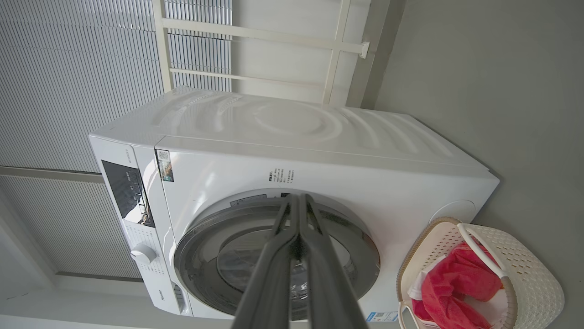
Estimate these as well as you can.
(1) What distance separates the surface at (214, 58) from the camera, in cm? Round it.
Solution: 103
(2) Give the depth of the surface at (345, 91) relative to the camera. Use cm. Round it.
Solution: 115
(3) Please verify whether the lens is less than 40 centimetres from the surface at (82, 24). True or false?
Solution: false
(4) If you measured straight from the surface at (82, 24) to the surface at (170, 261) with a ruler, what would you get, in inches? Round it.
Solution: 44
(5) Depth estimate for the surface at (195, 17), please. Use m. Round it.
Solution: 0.93
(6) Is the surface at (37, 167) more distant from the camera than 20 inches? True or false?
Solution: true
